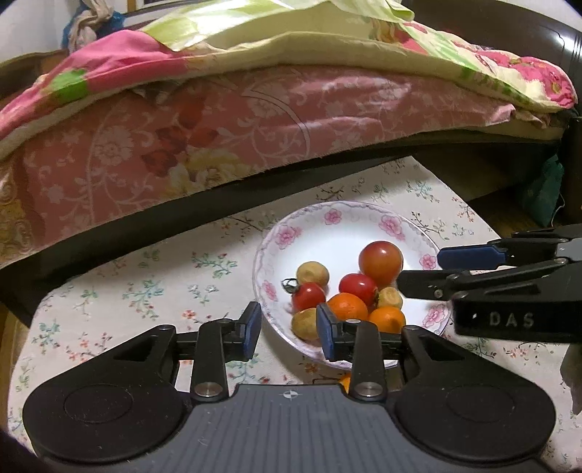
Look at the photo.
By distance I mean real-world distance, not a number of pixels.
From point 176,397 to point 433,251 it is ten inches.
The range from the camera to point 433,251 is ten inches.
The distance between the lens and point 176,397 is two inches.
